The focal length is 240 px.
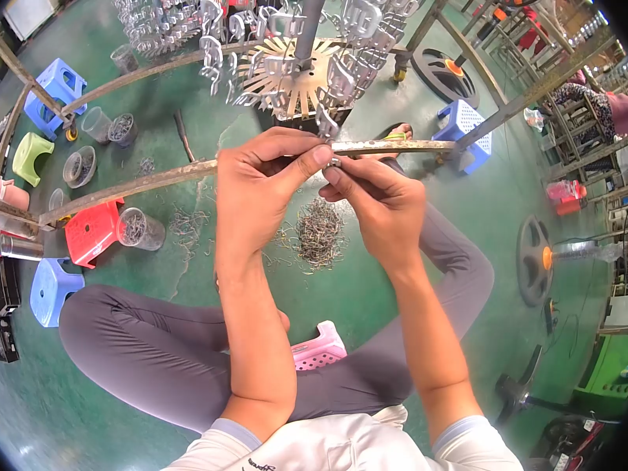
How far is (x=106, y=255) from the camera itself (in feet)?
1.93

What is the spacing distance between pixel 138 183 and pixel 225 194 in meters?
0.49

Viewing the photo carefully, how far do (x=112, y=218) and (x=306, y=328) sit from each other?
668 millimetres

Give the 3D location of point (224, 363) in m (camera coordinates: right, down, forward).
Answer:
(-0.135, 0.199, 0.315)

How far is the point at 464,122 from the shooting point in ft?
2.43

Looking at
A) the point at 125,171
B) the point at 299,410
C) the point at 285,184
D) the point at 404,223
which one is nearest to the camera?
the point at 285,184

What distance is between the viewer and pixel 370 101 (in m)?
0.83

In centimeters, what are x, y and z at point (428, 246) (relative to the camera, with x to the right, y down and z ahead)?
(30.2, 2.9, 58.6)

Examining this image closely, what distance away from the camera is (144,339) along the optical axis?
227mm

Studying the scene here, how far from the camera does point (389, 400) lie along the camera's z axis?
1.269 ft

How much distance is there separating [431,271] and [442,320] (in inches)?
13.84

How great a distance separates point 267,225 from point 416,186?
0.484 feet

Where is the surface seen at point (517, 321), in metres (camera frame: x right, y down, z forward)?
(1.021, 0.428, 0.822)

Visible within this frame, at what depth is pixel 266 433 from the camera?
0.744ft

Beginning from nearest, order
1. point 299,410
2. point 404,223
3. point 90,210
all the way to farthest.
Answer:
1. point 404,223
2. point 299,410
3. point 90,210

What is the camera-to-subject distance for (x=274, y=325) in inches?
10.49

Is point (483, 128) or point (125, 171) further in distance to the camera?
point (125, 171)

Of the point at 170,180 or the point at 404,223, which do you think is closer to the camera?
the point at 404,223

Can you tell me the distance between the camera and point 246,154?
192 mm

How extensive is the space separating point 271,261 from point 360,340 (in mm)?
368

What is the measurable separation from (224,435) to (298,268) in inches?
20.59

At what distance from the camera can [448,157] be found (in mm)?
774

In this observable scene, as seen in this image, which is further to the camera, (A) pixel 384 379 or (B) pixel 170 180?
(B) pixel 170 180
